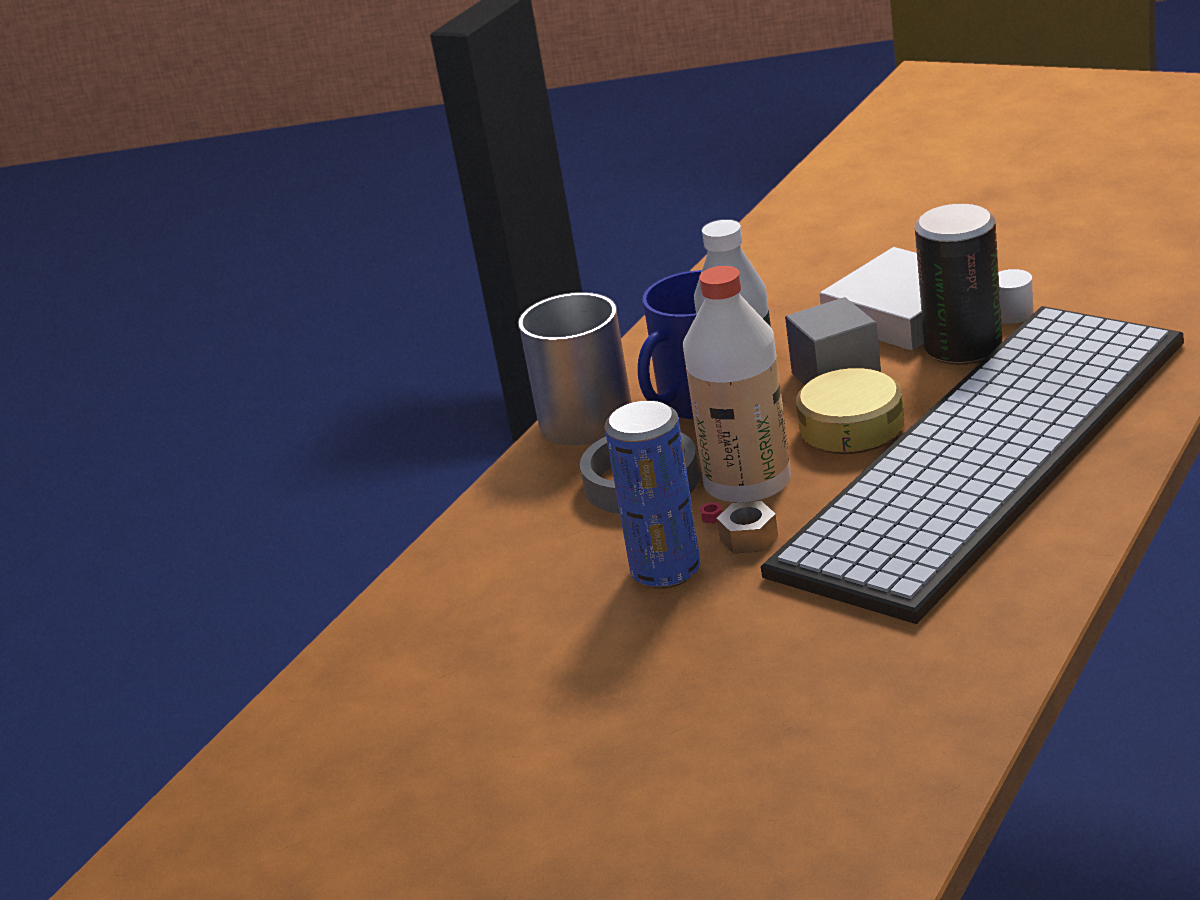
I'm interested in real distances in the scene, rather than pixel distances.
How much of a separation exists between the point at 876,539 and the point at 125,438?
240.5cm

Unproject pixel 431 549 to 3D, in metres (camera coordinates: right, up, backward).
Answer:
(-0.132, -0.078, -1.569)

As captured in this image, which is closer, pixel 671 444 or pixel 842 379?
pixel 671 444

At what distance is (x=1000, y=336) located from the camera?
169.3 cm

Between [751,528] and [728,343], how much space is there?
13.9 centimetres

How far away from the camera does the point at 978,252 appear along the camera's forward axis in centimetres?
163.6

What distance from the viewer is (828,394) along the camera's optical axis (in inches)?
63.45

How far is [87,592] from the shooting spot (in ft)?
10.441

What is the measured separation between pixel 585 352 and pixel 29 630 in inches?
69.24

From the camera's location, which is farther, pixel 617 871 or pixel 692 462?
pixel 692 462

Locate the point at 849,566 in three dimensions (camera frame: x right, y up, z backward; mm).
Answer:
(179, -83, -1432)

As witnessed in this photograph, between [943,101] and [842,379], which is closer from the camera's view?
[842,379]

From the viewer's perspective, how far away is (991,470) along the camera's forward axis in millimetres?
1512

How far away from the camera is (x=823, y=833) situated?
122.3 cm

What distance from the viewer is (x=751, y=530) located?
1487mm

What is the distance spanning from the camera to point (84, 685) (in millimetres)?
2960

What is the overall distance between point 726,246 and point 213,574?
5.921ft
